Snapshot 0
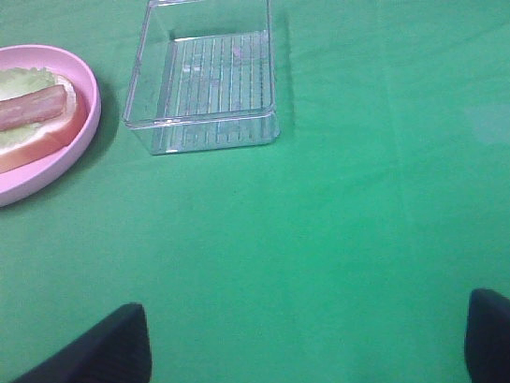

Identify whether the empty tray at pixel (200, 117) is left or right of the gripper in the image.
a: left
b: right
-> a: left
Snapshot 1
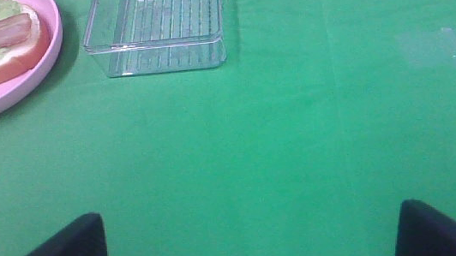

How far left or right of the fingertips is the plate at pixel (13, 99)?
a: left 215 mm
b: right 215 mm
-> a: left 215 mm
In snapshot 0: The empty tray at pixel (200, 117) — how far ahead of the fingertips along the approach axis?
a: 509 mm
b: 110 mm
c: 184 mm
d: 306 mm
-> d: 306 mm
